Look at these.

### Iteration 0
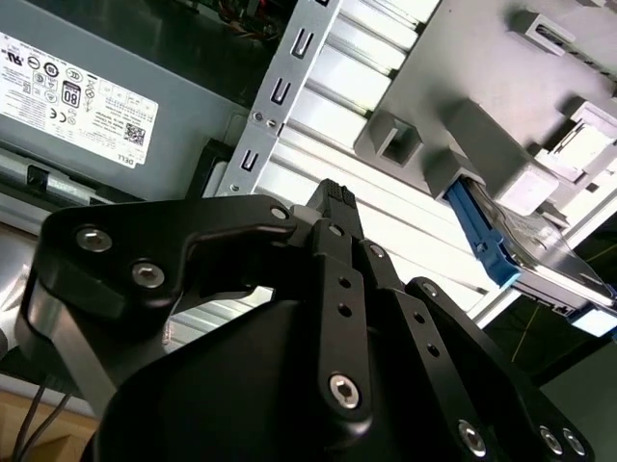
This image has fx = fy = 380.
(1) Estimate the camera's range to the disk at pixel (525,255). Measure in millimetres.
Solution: 249 millimeters or so.
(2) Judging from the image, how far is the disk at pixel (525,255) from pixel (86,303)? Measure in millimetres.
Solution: roughly 258 millimeters
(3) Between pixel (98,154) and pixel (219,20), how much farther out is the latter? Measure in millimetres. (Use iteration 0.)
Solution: Depth difference is 86 millimeters.
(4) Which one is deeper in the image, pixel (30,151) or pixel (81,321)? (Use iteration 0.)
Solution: Pixel (30,151) lies farther out.

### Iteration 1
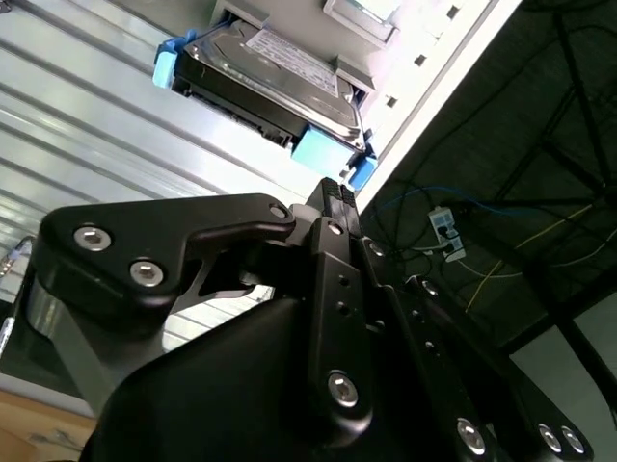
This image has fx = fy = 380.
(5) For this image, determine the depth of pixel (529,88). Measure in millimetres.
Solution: Pixel (529,88) sits about 1098 millimeters away.
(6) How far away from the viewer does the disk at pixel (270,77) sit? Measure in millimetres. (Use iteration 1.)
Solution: About 193 millimeters.
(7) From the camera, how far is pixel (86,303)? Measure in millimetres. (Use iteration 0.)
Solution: Maybe 69 millimeters.

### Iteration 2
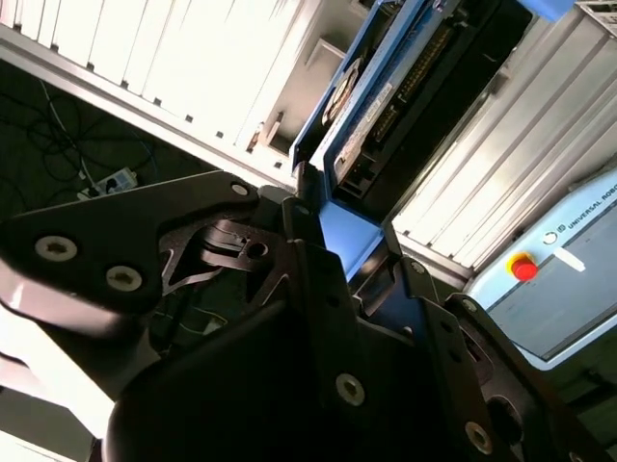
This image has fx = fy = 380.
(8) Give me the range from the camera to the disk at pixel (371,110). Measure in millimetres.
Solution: The depth is 137 millimeters.
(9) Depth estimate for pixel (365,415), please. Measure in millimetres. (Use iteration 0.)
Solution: It's 62 millimeters away.

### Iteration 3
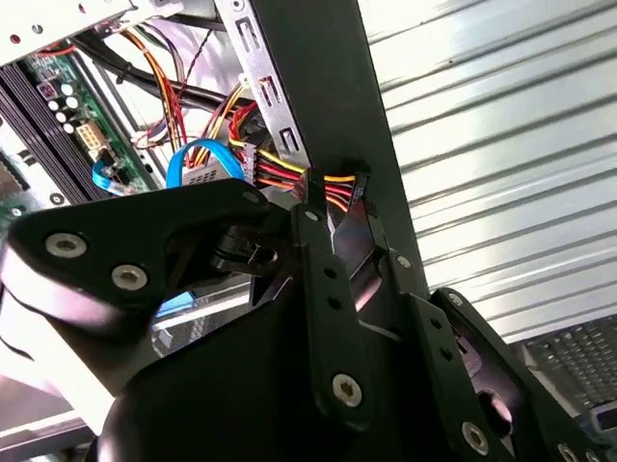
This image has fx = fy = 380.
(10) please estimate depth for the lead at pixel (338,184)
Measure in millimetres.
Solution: It's 162 millimeters away.
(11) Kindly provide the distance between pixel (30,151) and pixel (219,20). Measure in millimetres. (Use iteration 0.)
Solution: Just about 169 millimeters.

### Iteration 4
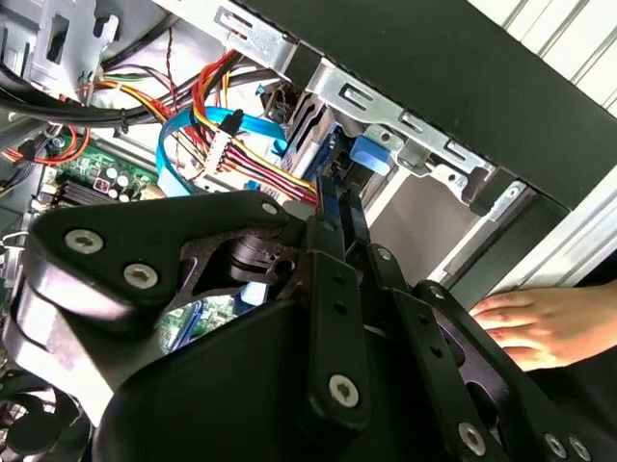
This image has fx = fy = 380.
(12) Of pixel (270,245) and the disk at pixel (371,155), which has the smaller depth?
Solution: Pixel (270,245), I think.
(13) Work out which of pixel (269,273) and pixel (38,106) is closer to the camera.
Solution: Looks like pixel (269,273).
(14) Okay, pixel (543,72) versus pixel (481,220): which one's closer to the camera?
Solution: Pixel (543,72) is closest.

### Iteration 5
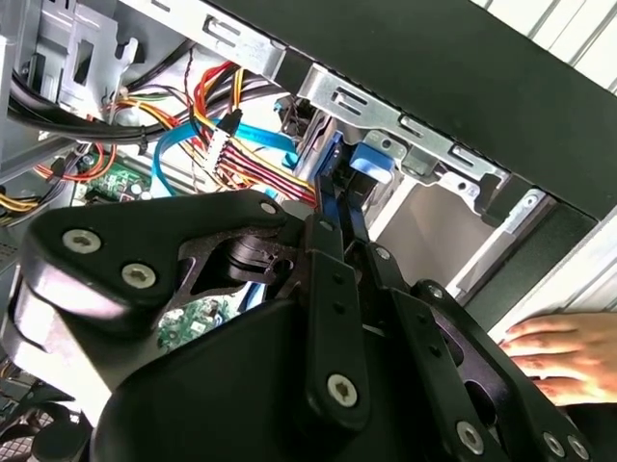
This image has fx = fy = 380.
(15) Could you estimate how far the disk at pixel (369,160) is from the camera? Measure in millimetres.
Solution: It's about 145 millimeters away.
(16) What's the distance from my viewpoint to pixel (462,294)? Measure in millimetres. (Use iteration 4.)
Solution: I'd say 179 millimeters.
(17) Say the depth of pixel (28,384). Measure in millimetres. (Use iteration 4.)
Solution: I'd say 340 millimeters.
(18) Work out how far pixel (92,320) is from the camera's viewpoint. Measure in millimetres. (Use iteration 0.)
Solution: I'd estimate 70 millimeters.
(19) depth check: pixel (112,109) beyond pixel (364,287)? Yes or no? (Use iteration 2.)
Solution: Yes
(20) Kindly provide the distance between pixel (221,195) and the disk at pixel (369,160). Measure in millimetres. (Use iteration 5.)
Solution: My estimate is 64 millimeters.
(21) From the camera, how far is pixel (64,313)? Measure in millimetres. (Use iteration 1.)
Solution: Around 71 millimeters.
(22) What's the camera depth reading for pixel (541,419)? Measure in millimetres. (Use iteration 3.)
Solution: It's 84 millimeters away.
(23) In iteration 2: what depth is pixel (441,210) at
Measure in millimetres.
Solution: That's 509 millimeters.
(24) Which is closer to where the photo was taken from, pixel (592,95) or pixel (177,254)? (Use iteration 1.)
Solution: Pixel (177,254) is closer.
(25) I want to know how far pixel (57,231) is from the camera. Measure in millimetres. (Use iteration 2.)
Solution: Roughly 69 millimeters.
